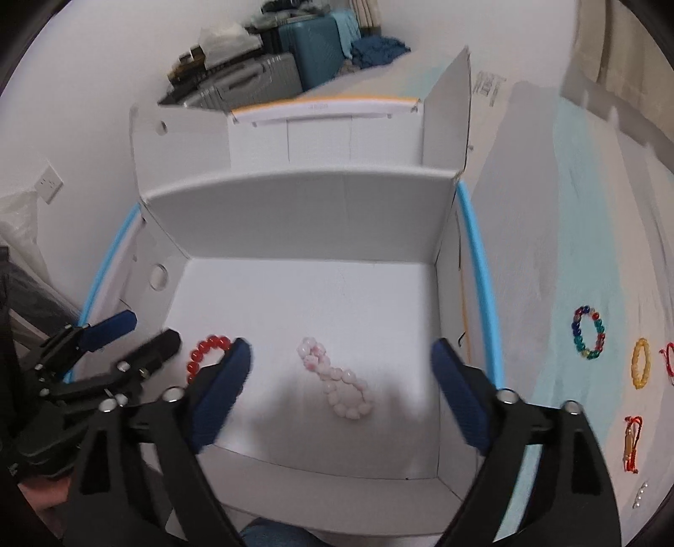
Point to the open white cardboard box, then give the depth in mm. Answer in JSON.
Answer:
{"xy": [295, 219], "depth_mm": 244}

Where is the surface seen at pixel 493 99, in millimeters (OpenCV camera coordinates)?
(453, -531, 555)

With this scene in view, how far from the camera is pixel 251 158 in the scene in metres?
0.414

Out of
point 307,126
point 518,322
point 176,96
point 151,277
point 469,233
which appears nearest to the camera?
point 469,233

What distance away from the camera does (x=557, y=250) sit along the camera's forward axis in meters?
0.268

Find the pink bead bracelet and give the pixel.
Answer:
[337, 381]

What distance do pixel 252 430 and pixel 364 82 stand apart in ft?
2.965

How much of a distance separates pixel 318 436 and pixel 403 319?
138 mm

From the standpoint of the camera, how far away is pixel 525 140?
1.414 ft

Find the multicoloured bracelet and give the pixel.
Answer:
(589,333)

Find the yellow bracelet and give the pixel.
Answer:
(640, 363)

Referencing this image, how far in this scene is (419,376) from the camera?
21.6 centimetres

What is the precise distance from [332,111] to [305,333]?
1.124 ft

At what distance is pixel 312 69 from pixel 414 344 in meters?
0.941

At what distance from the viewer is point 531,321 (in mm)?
225

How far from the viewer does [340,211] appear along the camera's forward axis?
0.230m

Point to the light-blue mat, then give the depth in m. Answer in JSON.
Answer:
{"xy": [548, 274], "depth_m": 0.251}

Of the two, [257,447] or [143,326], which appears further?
[143,326]

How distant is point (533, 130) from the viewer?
457 millimetres

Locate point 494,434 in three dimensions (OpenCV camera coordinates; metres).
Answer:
(0.044, 0.047, 0.056)

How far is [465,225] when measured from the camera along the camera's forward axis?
164 mm

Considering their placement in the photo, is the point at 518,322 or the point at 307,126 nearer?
the point at 518,322
